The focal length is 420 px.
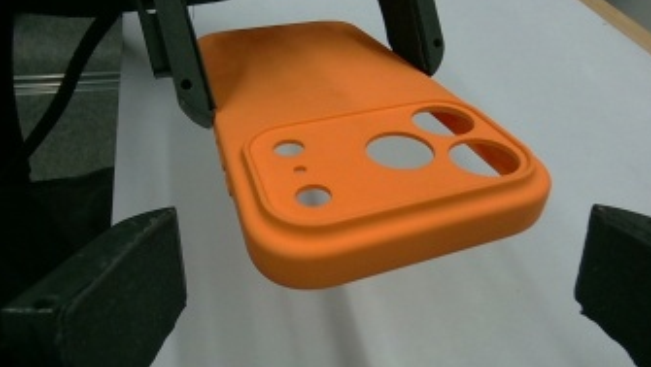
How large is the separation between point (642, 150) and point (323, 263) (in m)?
0.337

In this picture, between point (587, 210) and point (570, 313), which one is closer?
point (570, 313)

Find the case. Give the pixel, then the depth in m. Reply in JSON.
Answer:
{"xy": [341, 109], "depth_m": 0.125}

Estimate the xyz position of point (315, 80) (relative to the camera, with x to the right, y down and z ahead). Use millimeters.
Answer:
(-3, -34, 143)

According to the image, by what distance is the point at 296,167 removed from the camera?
3.90 inches

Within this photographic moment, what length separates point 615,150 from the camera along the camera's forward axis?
1.009 ft

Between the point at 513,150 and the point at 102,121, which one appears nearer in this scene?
the point at 513,150

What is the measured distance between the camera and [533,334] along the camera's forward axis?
198 millimetres

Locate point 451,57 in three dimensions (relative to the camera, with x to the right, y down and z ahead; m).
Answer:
(0.112, -0.112, 0.373)

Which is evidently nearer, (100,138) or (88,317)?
(88,317)

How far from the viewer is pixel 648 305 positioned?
73 mm

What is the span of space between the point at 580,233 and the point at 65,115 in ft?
4.252

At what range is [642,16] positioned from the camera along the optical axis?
138.3 cm

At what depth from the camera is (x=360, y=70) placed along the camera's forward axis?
150 millimetres

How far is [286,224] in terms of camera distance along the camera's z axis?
0.268ft

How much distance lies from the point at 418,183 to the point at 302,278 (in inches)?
1.27

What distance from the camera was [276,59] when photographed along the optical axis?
0.161 m

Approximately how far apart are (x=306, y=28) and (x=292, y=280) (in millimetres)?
136
